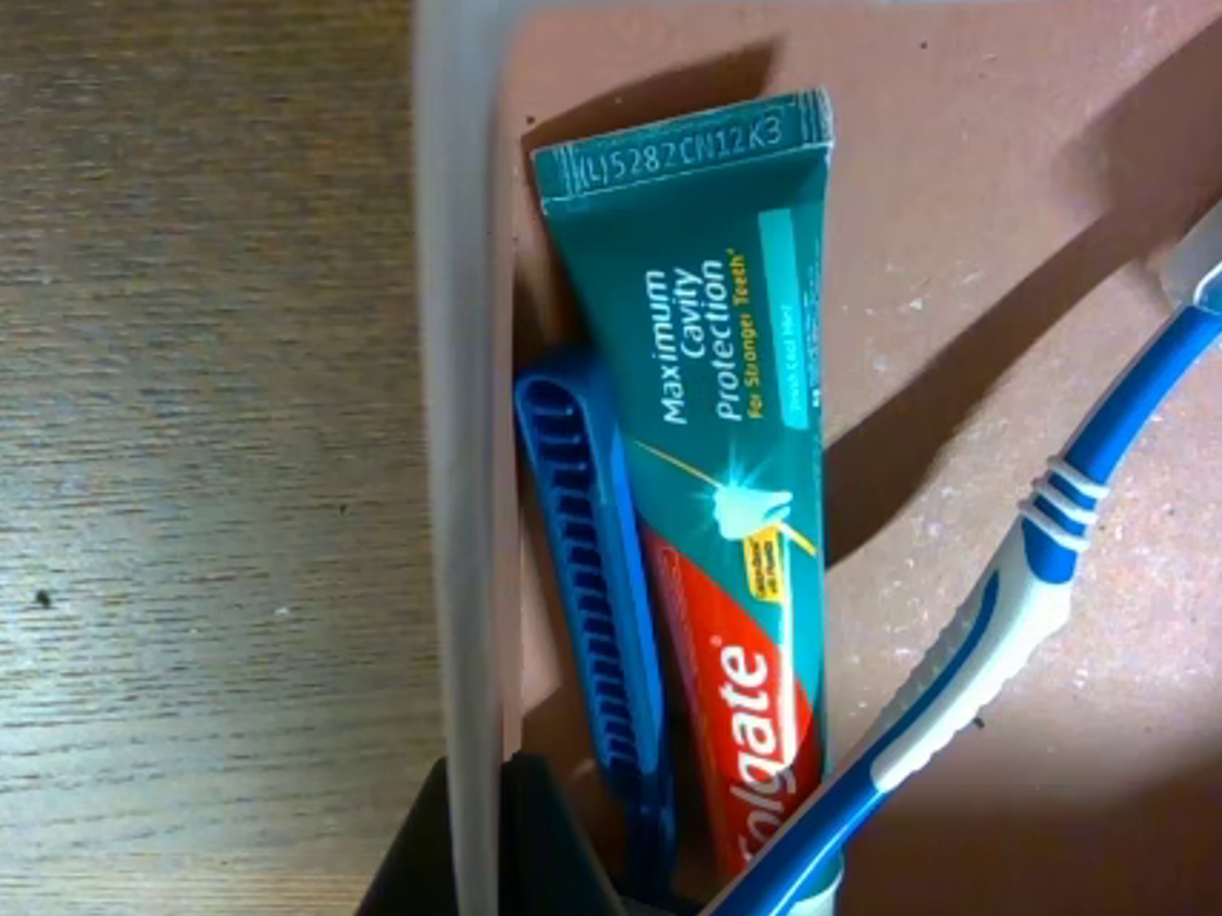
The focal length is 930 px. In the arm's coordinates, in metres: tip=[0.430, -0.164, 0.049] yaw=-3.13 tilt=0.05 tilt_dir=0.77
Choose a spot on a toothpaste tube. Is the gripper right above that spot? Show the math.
Toothpaste tube: pixel (679, 198)
Where the gripper would land: (508, 533)
Offset right in the picture ≈ 0.021 m
Offset up in the picture ≈ 0.053 m
Picture right, in the arm's axes = (cos(yaw), sin(yaw)) = (cos(-3.13), sin(-3.13)) = (-1.000, -0.012)
Picture up, in the arm's axes = (-sin(yaw), cos(yaw)) = (0.012, -1.000)
Move = offset right * picture right + offset up * picture up = 0.021 * (-1.000, -0.012) + 0.053 * (0.012, -1.000) = (-0.020, -0.053) m
Target = tip + move = (0.430, -0.164) + (-0.020, -0.053) = (0.410, -0.217) m
Distance to move = sqrt((-0.020)^2 + (-0.053)^2) = 0.057 m
Lined up (within 0.02 m)? 0.057 >= 0.02, so no
